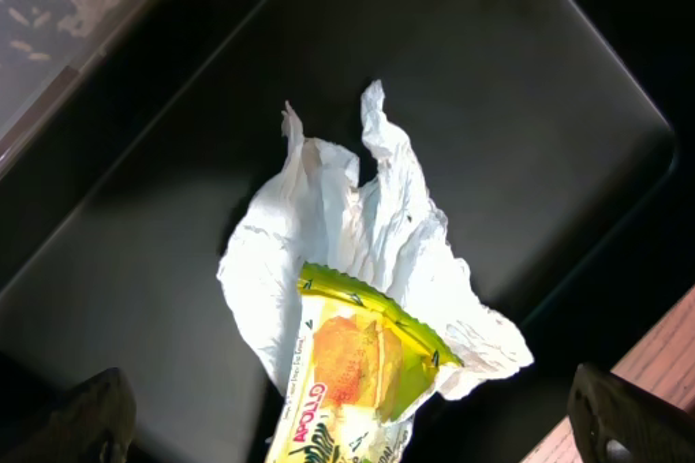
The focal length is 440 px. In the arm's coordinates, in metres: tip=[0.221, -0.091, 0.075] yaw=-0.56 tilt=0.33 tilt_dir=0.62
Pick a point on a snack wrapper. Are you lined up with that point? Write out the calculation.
Snack wrapper: pixel (369, 359)
Spot straight below the gripper: (326, 345)
Gap right in the picture ≈ 0.013 m
Gap up in the picture ≈ -0.006 m
Picture right, in the arm's axes = (cos(yaw), sin(yaw)) = (cos(-0.56), sin(-0.56)) = (0.847, -0.531)
Picture up, in the arm's axes = (-sin(yaw), cos(yaw)) = (0.531, 0.847)
Move = gap right · picture right + gap up · picture up = 0.013 · (0.847, -0.531) + (-0.006) · (0.531, 0.847) = (0.008, -0.012) m
Goal = tip + move = (0.221, -0.091) + (0.008, -0.012) = (0.229, -0.103) m
Distance to move = √(0.008² + (-0.012)²) = 0.014 m
Lined up (within 0.02 m)? 0.014 < 0.02, so yes
